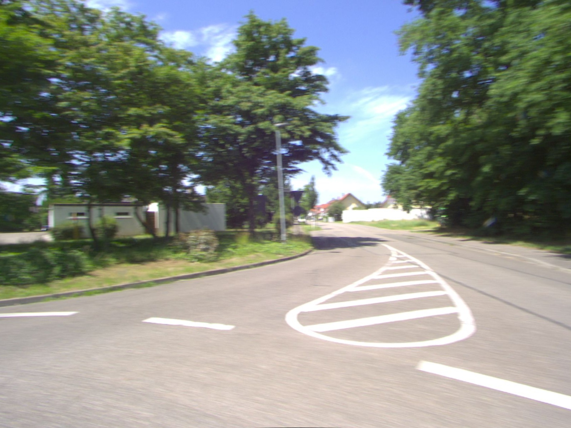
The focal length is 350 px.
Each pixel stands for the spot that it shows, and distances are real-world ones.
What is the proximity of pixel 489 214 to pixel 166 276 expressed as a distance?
18.2 m

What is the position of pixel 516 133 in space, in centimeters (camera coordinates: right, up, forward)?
(906, 304, 1346)

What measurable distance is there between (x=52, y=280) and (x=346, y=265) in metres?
7.69

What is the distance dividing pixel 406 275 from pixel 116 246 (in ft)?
39.7

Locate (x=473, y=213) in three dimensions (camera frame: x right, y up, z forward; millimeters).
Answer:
(12489, 66, 22807)

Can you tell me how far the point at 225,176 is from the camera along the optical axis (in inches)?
651

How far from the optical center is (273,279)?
339 inches

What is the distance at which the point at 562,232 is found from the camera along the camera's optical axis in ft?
52.0

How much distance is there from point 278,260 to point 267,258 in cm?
37

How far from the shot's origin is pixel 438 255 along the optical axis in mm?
13298

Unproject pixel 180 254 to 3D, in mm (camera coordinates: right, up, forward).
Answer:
(-3242, -1202, 10918)

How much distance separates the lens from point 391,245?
17460mm

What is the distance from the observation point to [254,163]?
63.4 feet

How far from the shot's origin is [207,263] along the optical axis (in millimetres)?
10693

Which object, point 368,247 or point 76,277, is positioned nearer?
point 76,277

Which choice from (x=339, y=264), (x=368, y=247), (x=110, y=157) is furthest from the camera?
(x=368, y=247)

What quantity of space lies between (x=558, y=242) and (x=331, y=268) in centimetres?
1143

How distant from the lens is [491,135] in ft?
51.2

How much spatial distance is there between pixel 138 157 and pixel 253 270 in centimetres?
904

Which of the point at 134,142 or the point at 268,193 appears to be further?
the point at 268,193

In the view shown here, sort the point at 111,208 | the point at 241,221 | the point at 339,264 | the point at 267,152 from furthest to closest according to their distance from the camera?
the point at 241,221, the point at 111,208, the point at 267,152, the point at 339,264

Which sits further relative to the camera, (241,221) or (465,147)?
(241,221)

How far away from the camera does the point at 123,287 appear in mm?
8096
